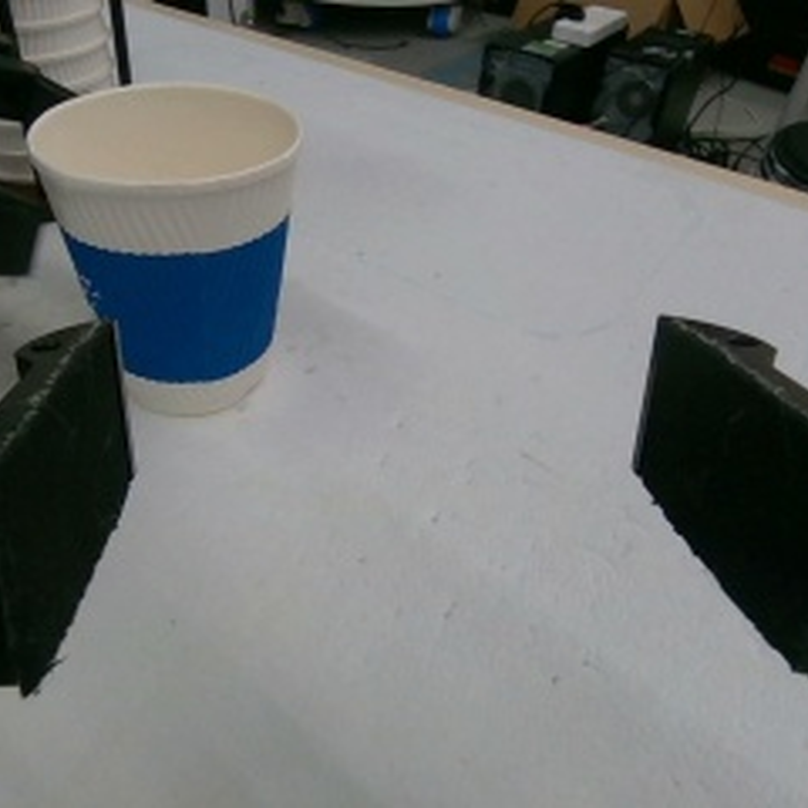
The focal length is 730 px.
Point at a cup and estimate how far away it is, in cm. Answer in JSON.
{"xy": [166, 159], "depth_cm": 25.0}
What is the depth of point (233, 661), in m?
0.189
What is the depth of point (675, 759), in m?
0.173
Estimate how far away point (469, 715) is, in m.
0.180
